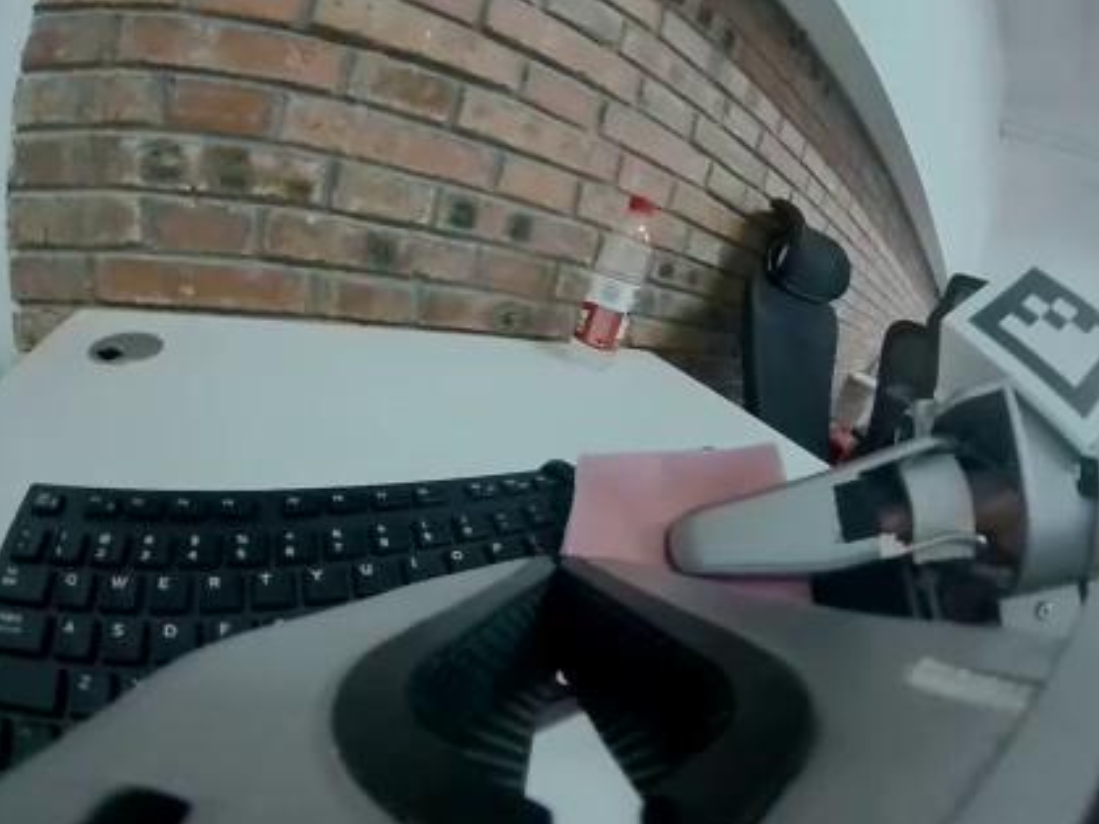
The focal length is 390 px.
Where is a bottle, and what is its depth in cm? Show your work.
Pixel: (625, 255)
Edge pixels: (594, 352), (644, 198)
Span in the image = √((644 − 594)² + (352 − 198)²) = 162 px
Physical span ≈ 20.0 cm
Depth = focal length × physical span / span in the image = 390 × 20.0 / 162 = 48.1 cm
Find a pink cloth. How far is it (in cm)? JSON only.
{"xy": [630, 499], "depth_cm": 16.2}
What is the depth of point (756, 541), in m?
0.118
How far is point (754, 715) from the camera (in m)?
0.041
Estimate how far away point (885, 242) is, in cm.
118.5
